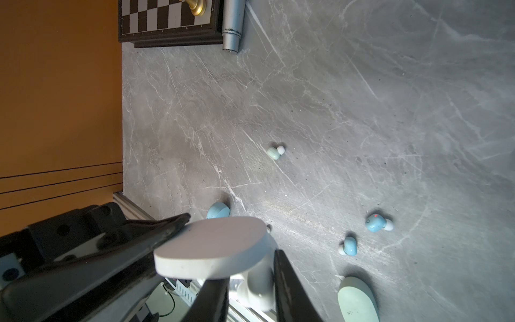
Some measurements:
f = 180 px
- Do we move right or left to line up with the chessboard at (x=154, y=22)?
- Left
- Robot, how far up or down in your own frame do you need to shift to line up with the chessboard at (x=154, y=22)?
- Up: 146 millimeters
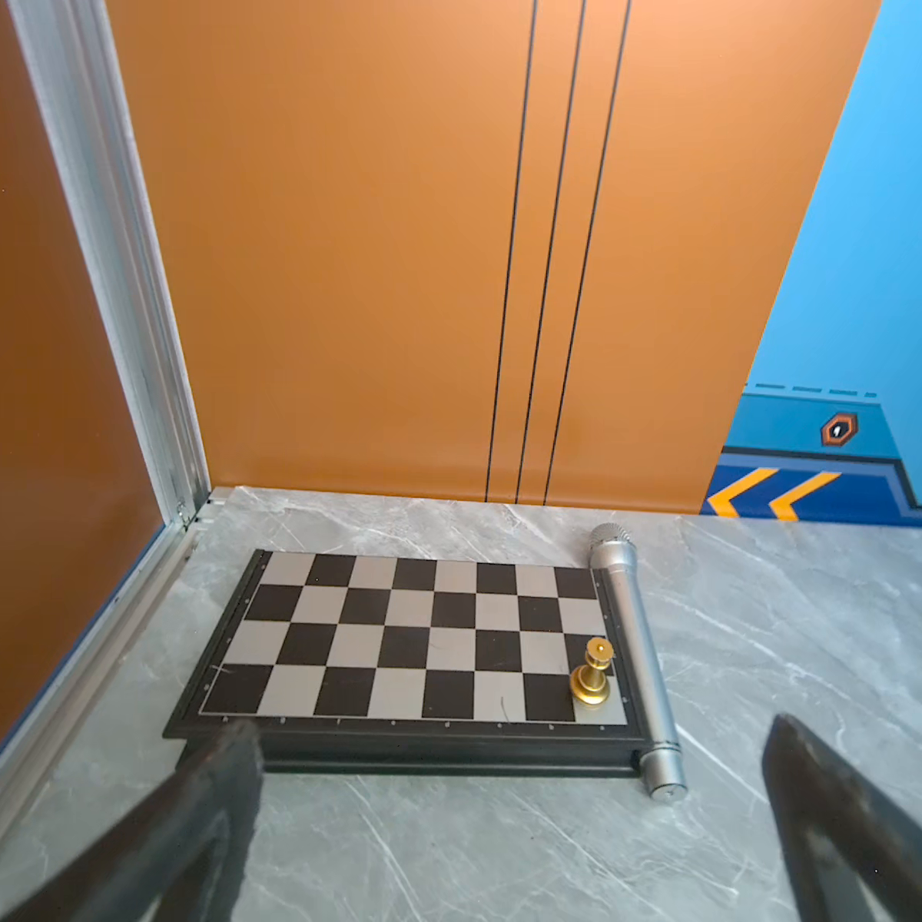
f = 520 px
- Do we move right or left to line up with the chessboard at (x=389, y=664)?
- Left
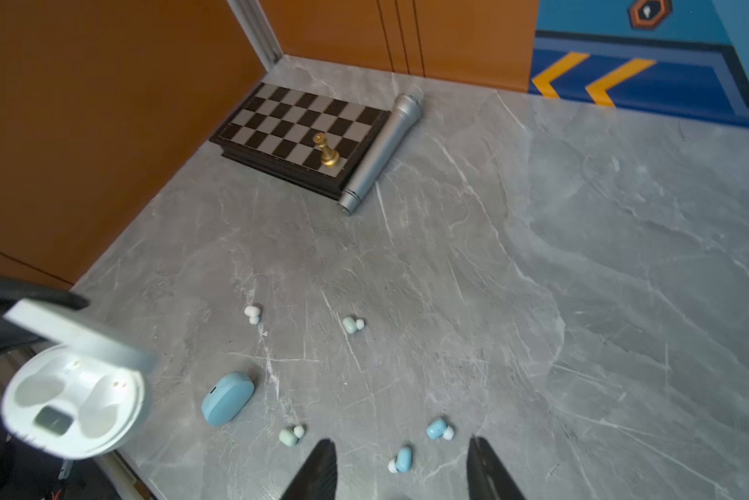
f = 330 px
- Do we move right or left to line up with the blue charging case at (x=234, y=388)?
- Left
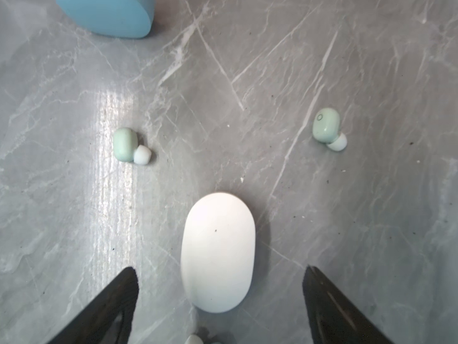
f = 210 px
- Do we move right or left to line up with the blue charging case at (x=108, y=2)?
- Left
